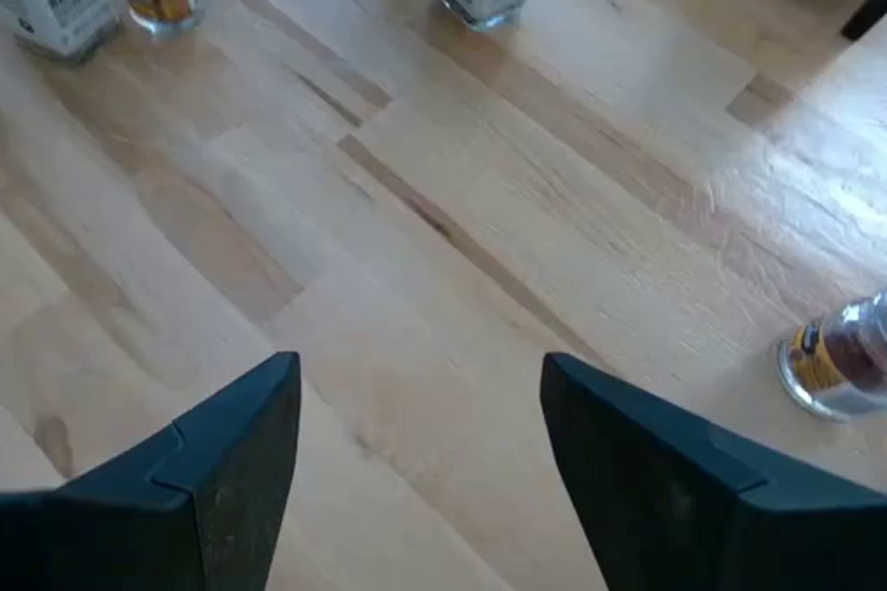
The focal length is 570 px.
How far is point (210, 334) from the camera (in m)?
0.231
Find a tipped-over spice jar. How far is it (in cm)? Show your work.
Location: (847, 362)
Edge pixels: (845, 308), (866, 413)
Span in pixels = sqrt((866 - 845)^2 + (413 - 308)^2) = 107 px
Actual span: about 4.1 cm
Depth = focal length * actual span / span in pixels = 570 * 4.1 / 107 = 21.8 cm
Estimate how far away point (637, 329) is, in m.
0.246
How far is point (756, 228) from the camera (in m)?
0.274
